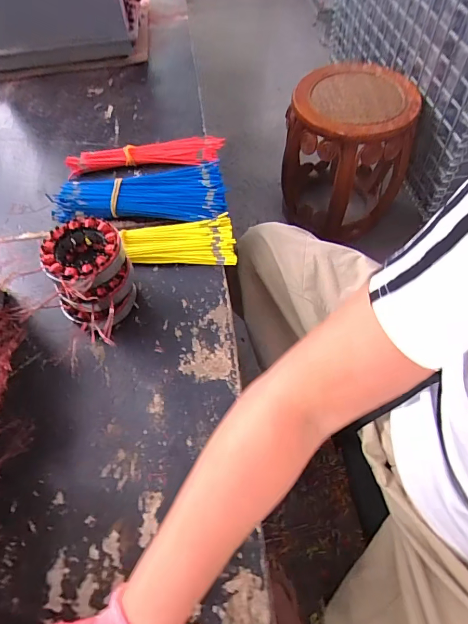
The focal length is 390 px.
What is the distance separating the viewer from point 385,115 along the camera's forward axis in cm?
94.1

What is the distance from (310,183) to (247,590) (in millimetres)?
1243

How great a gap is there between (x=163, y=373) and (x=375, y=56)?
121.1cm

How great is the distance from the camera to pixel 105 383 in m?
0.448

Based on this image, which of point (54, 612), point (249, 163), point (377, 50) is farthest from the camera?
point (249, 163)

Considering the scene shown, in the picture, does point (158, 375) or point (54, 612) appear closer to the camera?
point (54, 612)

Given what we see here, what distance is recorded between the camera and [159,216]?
0.550m

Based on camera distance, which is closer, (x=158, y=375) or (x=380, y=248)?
(x=158, y=375)

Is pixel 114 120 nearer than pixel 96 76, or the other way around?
pixel 114 120

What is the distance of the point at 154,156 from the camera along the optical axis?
0.617m

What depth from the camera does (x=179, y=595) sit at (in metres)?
0.268

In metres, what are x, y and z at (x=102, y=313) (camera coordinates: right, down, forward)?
(-0.154, 0.002, 0.458)

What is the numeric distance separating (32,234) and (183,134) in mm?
305

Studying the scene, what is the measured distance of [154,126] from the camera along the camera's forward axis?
67.9 cm

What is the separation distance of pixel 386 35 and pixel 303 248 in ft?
3.029

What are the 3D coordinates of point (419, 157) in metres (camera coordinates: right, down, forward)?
(0.501, -0.418, 1.057)

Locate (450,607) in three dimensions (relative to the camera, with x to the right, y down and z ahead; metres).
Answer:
(0.217, 0.296, 0.391)

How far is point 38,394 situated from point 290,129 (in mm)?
888

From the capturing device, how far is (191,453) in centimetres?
39.9

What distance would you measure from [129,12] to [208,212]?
1.734 feet

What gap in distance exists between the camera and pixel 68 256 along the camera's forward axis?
45.7 cm

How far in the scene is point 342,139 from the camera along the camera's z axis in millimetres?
911

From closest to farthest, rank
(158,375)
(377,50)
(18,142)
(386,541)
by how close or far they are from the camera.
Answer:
1. (158,375)
2. (386,541)
3. (18,142)
4. (377,50)
